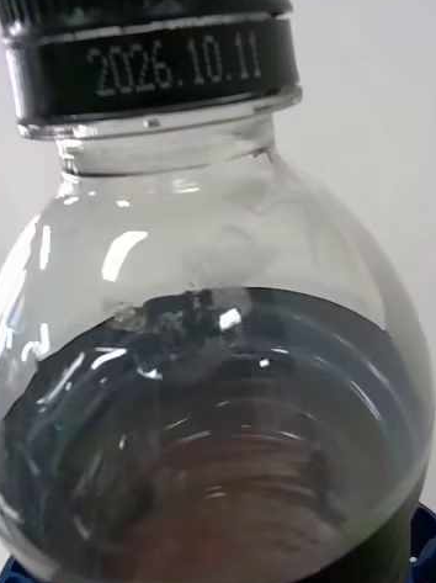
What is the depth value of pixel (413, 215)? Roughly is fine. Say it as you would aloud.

Thirty-seven centimetres.

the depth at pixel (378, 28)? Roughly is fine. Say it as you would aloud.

Thirty-six centimetres.

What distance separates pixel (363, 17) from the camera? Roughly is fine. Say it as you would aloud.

Thirty-seven centimetres.

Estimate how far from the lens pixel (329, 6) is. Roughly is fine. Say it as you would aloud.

Thirty-eight centimetres.

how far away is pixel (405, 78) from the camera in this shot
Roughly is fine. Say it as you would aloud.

Thirty-six centimetres.

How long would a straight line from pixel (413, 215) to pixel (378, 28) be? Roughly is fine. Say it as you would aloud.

Fourteen centimetres.

